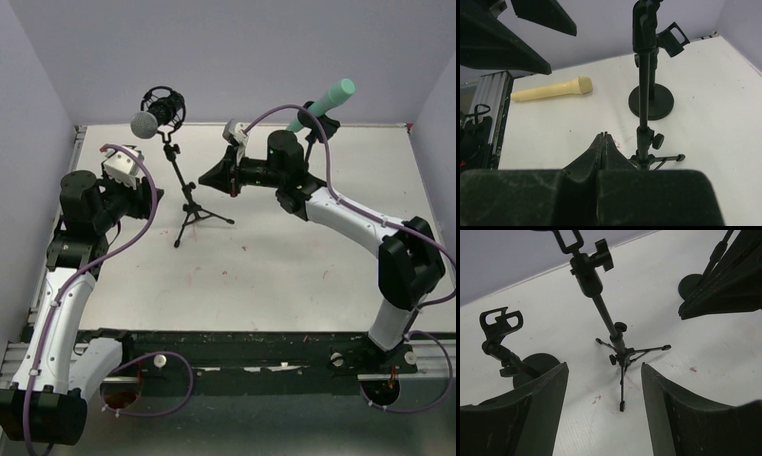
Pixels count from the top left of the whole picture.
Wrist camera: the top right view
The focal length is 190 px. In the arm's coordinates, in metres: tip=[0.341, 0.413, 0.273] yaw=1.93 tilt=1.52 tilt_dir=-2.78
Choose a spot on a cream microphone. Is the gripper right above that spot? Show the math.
Cream microphone: at (554, 89)
Where the gripper would land: (620, 204)
Offset right in the picture ≈ -0.169 m
Offset up in the picture ≈ 0.290 m
Picture right, in the arm's axes = (cos(yaw), sin(yaw)) = (cos(1.93), sin(1.93)) = (-0.352, 0.936)
Picture up, in the arm's axes = (-sin(yaw), cos(yaw)) = (-0.936, -0.352)
Move = offset right × picture right + offset up × picture up = -0.169 × (-0.352, 0.936) + 0.290 × (-0.936, -0.352) = (-0.212, -0.260) m
New position = tip + move = (0.341, 0.413) + (-0.212, -0.260) = (0.129, 0.153) m
Length of the move = √((-0.212)² + (-0.260)²) = 0.335 m
Lined up (within 0.02 m)? 0.335 ≥ 0.02, so no
